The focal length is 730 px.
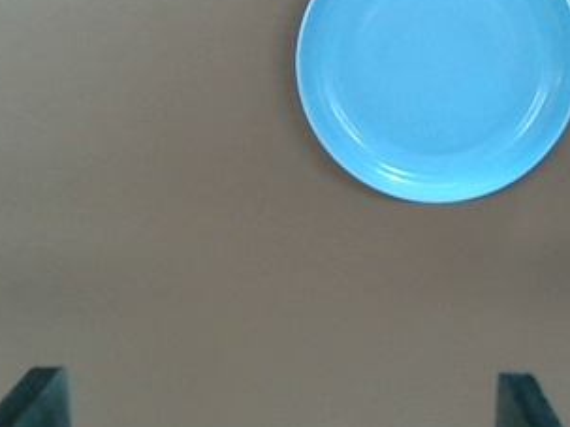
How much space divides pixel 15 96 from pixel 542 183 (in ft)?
1.318

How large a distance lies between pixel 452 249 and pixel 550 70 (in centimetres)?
15.1

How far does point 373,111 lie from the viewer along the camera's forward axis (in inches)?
20.75

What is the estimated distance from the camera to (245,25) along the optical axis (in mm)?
524

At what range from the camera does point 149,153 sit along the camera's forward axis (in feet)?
1.837

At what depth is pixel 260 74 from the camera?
532 millimetres

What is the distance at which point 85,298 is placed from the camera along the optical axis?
0.600 meters

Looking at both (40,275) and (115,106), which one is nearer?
(115,106)

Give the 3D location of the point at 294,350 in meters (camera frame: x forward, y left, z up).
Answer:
(0.590, -0.008, -0.106)

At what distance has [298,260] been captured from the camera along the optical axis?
1.865 ft

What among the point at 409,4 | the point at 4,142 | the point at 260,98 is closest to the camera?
the point at 409,4

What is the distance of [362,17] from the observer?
0.508 meters

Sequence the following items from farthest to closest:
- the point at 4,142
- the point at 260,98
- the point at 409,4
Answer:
the point at 4,142 > the point at 260,98 > the point at 409,4

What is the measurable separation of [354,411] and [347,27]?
0.991 ft

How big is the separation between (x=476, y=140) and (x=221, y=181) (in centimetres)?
19.4

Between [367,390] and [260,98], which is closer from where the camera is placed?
[260,98]

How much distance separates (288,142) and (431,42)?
128 millimetres

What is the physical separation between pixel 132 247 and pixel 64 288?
0.067 m

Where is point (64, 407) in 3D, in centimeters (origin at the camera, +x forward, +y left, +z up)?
(15.9, 4.5, -3.9)

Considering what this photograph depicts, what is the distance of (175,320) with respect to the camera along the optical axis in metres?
0.595

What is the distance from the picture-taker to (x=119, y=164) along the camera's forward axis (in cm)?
56.5

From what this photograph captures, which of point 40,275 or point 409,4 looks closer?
point 409,4

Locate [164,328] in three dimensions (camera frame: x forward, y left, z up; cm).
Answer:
(59.8, 9.4, -8.9)
